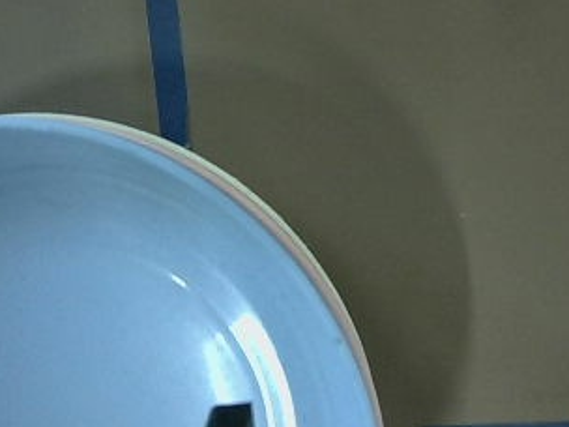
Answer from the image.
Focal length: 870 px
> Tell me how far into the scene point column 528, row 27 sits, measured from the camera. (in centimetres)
25.3 centimetres
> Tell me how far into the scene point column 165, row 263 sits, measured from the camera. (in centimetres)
28.1 centimetres
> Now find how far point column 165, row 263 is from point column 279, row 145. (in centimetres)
5.2 centimetres
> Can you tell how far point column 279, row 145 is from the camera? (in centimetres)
27.5 centimetres
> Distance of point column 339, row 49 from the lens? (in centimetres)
26.4 centimetres
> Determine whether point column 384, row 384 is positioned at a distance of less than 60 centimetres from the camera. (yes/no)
yes
